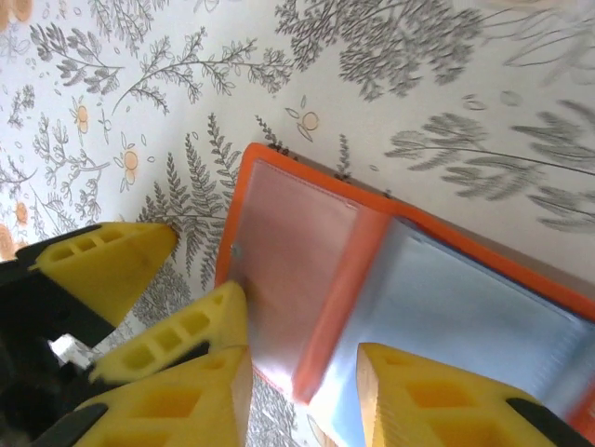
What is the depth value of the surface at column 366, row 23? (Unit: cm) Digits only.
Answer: 13.2
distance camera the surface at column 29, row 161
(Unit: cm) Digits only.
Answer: 28.8
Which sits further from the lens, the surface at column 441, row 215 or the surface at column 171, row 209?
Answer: surface at column 171, row 209
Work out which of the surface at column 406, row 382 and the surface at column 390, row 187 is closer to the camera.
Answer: surface at column 406, row 382
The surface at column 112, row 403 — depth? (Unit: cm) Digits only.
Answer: 6.4
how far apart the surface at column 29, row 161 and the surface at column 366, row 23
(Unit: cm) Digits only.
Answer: 28.8
